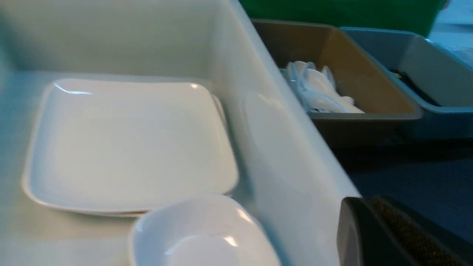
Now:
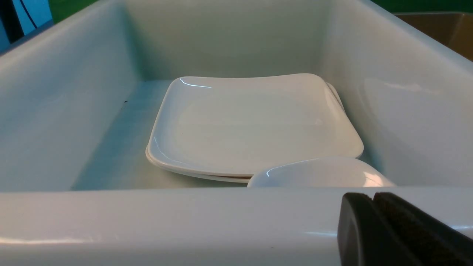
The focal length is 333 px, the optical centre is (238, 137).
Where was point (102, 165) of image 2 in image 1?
out of view
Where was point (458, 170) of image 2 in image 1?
[298, 217]
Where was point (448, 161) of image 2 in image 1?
[293, 207]
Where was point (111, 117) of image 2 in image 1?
out of view
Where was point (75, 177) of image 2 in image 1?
out of view
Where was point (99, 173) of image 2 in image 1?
out of view
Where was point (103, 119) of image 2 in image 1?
out of view
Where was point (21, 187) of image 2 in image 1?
out of view
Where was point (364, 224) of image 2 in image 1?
on the gripper
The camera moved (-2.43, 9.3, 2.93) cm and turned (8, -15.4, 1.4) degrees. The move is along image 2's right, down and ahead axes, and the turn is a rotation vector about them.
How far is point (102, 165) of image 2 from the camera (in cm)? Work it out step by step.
In image 1: out of view, so can't triangulate
Estimated depth ≈ 40.8 cm
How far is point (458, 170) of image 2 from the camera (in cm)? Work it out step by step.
In image 1: (298, 217)
Lens distortion: small
Corrected for the turn = (298, 217) rotated by (-8, 15.4, -1.4) degrees = (406, 276)
Parallax in y = 276 − 170 = 106 px
Pixels from centre = 276 − 137 = 139 px
Depth = (focal length × move down − pixels from centre × move ahead) / parallax = (333 × 9.3 − 139 × 2.93) / 106 = (3096.9 − 407.27) / 106 = 2689.63 / 106 = 25.4 cm
